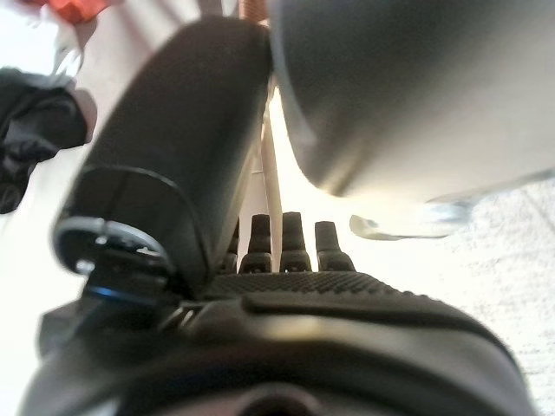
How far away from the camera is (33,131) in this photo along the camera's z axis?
370mm

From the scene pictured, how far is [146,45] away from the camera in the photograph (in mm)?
439

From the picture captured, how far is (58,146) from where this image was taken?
1.277ft

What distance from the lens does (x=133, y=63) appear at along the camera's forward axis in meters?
0.426

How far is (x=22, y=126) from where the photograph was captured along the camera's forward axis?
368 millimetres

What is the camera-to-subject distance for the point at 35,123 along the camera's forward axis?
371 millimetres

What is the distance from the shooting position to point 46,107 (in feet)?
1.242

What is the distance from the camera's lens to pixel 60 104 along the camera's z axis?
0.382m
